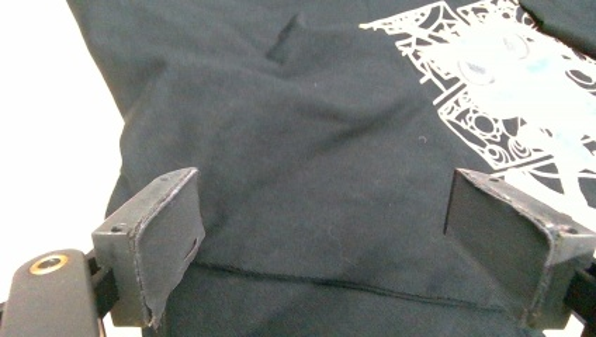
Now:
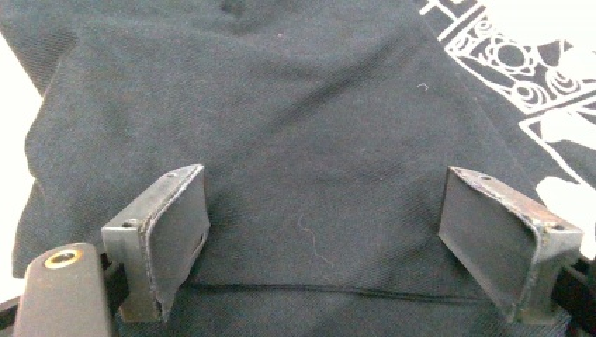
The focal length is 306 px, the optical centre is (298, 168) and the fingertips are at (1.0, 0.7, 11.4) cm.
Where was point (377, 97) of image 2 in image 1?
[388, 142]
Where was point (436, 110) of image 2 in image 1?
[431, 158]
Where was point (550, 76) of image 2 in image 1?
[511, 143]
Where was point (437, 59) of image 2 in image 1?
[433, 119]
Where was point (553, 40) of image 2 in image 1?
[513, 116]
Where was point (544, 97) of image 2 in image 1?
[507, 158]
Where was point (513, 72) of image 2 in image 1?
[485, 136]
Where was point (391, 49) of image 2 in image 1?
[401, 107]
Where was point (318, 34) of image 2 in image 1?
[345, 88]
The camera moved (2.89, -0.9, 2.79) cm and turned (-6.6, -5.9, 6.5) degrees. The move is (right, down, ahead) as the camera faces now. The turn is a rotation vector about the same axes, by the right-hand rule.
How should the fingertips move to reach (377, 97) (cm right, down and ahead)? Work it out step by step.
In image 1: (388, 142)
Lens distortion: small
Without the rotation = (388, 142) rotated by (6.6, 5.9, -6.5) degrees = (420, 92)
Shift in x = 420 - 377 = 43 px
Pixels from centre = 420 - 298 = 122 px
Depth = (focal length * move right - pixels from centre * move ahead) / shift = (306 * 2.89 - 122 * 2.79) / 43 = (884.34 - 340.38) / 43 = 543.96 / 43 = 12.7 cm
Right of the camera = (x - centre x) * depth / focal length = (377 - 298) * 12.7 / 306 = 3.3 cm
Down from the camera = (y - centre y) * depth / focal length = (97 - 168) * 12.7 / 306 = -2.9 cm
From the fingertips = (right, down, depth) - fingertips = (3.3, -2.9, 12.7) - (1.0, 0.7, 11.4) = (2.3, -3.6, 1.3) cm
Between the fingers? no
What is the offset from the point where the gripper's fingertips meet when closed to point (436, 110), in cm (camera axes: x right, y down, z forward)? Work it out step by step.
In image 1: (431, 158)
Lens distortion: small
Without the rotation = (431, 158) rotated by (6.6, 5.9, -6.5) degrees = (468, 103)
Shift in x = 468 - 436 = 32 px
Pixels from centre = 468 - 298 = 170 px
Depth = (focal length * move right - pixels from centre * move ahead) / shift = (306 * 2.89 - 170 * 2.79) / 32 = (884.34 - 474.3) / 32 = 410.04 / 32 = 12.8 cm
Right of the camera = (x - centre x) * depth / focal length = (436 - 298) * 12.8 / 306 = 5.8 cm
Down from the camera = (y - centre y) * depth / focal length = (110 - 168) * 12.8 / 306 = -2.4 cm
From the fingertips = (right, down, depth) - fingertips = (5.8, -2.4, 12.8) - (1.0, 0.7, 11.4) = (4.8, -3.1, 1.4) cm
Between the fingers? no
